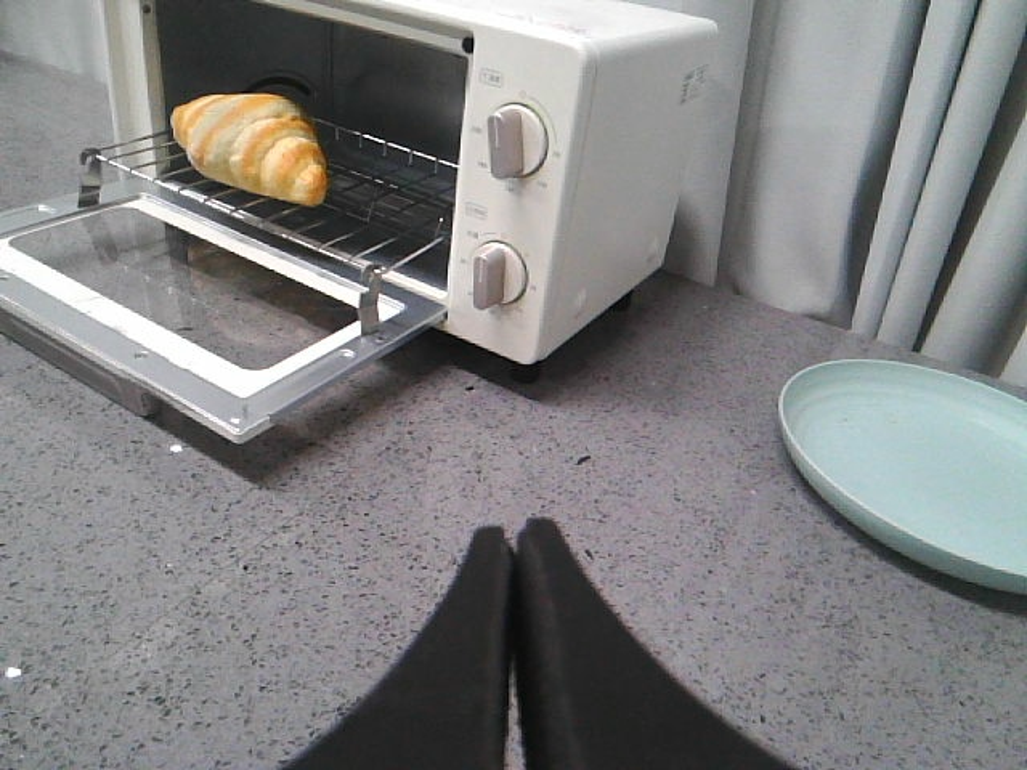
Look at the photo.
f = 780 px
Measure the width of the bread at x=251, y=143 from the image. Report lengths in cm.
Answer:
About 6.4 cm.
